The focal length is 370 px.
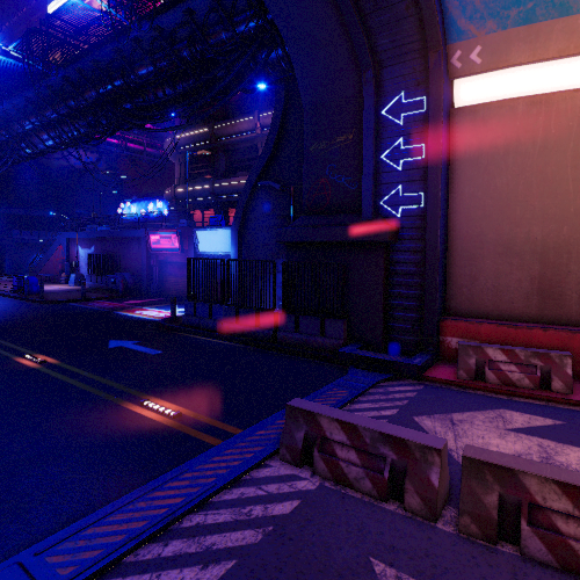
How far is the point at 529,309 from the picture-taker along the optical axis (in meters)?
9.94

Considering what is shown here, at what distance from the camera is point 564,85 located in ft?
30.4

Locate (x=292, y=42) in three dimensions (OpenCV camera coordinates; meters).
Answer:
(0.13, -8.29, 11.94)

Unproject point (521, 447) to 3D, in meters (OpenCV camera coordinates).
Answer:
(4.01, 2.70, 6.25)

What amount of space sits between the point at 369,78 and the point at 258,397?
9.89 metres

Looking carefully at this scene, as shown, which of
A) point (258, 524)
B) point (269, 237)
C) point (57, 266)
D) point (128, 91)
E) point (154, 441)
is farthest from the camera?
point (57, 266)

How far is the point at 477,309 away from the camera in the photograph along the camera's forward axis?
1067 cm

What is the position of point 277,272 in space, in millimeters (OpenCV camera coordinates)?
(-515, -932, 18314)

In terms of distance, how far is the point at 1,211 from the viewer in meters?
45.9

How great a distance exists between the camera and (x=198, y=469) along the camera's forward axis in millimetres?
5800

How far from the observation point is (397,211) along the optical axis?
442 inches

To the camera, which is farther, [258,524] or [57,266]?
[57,266]

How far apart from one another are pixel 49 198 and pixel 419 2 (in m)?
51.2

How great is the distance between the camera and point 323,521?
186 inches

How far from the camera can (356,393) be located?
28.1 feet

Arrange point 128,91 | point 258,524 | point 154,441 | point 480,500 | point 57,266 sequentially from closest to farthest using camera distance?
point 480,500 → point 258,524 → point 154,441 → point 128,91 → point 57,266

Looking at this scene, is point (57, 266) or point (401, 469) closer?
point (401, 469)

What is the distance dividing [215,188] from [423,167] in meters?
22.8

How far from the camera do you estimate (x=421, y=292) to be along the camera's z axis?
36.0 feet

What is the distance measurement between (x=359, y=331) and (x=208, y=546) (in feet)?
27.4

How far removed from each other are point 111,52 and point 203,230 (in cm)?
988

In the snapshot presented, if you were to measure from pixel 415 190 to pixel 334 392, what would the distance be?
6.42 meters

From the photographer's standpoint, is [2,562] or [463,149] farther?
[463,149]
